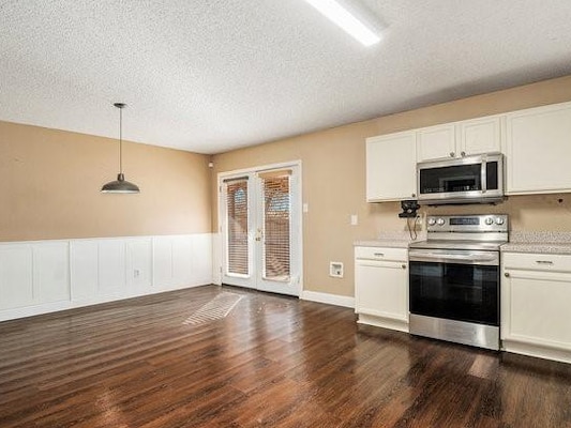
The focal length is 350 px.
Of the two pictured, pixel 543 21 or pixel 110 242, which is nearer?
pixel 543 21

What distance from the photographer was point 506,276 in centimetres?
314

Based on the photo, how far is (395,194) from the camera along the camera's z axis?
4.06 meters

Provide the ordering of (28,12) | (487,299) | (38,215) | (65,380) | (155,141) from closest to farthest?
(28,12) → (65,380) → (487,299) → (38,215) → (155,141)

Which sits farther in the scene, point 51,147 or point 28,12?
point 51,147

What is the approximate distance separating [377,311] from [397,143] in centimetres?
188

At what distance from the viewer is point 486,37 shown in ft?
8.82

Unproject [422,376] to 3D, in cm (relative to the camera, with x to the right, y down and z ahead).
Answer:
(103, 123, 270)

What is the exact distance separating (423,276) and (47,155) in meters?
4.92

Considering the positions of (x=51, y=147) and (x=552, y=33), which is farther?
(x=51, y=147)

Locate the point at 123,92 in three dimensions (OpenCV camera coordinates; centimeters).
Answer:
(-163, -122, 345)

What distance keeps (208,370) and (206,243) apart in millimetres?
3983

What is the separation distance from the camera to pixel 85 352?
312 centimetres

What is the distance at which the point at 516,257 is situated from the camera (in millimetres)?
3102

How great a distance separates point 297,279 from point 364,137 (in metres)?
2.29

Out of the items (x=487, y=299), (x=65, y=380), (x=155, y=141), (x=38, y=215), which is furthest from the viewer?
(x=155, y=141)

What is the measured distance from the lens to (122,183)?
154 inches

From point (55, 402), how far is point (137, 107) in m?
2.98

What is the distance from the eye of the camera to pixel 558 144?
3.16 m

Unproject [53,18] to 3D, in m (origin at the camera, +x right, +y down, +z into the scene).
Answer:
(-1.50, -1.26, 2.20)

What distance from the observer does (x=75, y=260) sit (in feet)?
15.7

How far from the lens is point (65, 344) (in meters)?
3.33

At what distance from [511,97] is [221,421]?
3890 mm
